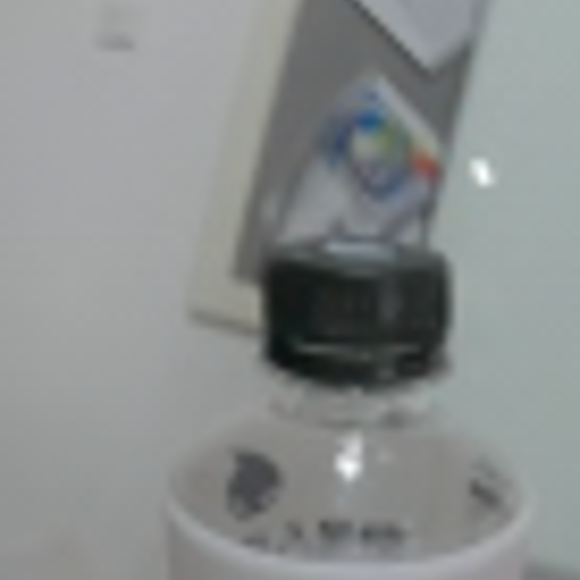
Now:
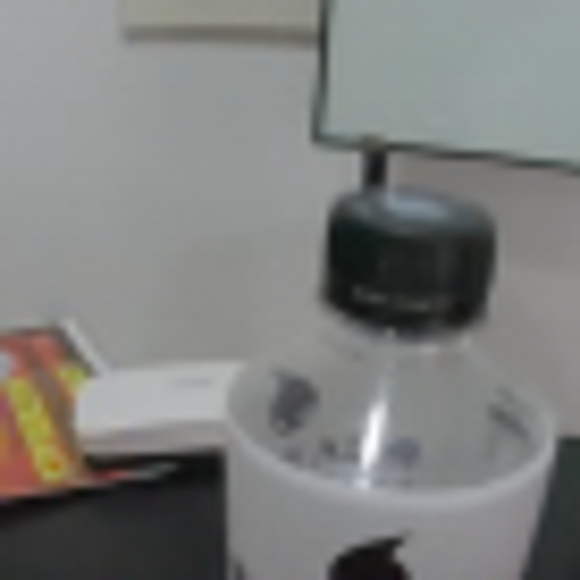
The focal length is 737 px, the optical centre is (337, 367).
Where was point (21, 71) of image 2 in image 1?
[87, 314]
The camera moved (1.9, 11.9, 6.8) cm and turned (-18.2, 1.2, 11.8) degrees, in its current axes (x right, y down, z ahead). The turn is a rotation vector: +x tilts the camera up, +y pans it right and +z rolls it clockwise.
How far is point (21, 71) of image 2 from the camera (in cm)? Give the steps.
In image 1: (87, 314)
Lens distortion: too large to triangulate
Depth by eye ≈ 107.5 cm
